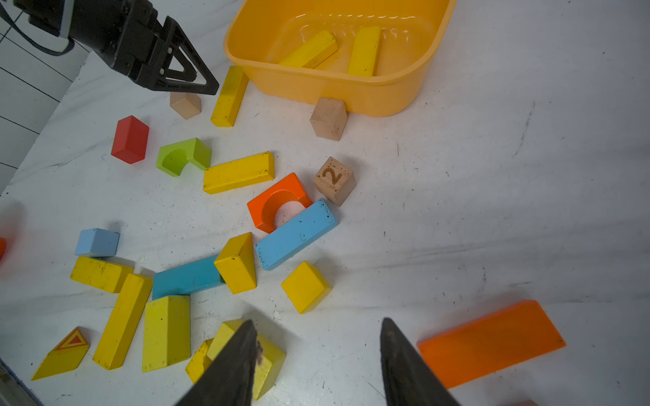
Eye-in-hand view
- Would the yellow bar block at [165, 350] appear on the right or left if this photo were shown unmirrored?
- Left.
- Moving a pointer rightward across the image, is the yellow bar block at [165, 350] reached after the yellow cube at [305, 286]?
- No.
